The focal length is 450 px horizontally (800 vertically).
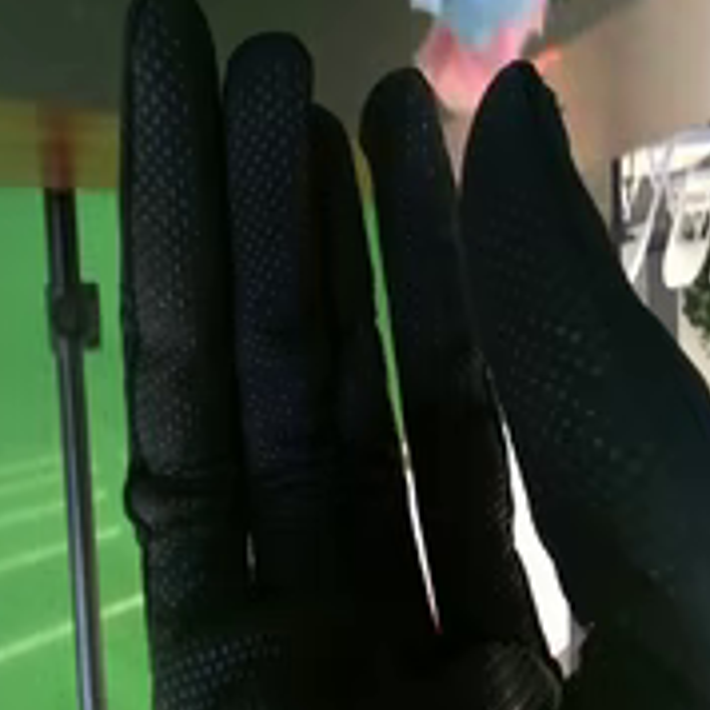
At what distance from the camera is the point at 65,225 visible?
35.3 centimetres

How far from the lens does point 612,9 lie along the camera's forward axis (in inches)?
8.86

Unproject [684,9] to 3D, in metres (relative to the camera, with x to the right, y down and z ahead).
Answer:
(0.172, -0.102, 0.235)

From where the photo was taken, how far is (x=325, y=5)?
0.197 metres

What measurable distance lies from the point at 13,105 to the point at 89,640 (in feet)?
0.822

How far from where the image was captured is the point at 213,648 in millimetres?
78

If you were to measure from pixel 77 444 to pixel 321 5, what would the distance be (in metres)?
0.292

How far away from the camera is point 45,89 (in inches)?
8.55

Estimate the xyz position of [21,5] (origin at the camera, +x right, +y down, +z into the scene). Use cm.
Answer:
(-12.6, -7.4, 17.2)

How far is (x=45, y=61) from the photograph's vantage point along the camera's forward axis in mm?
200

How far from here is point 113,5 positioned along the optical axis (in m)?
0.178

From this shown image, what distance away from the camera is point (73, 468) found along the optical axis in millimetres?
358

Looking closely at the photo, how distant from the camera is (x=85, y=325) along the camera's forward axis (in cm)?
36.0

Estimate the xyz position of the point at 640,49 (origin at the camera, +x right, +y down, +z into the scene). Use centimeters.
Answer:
(16.8, -10.1, 26.5)
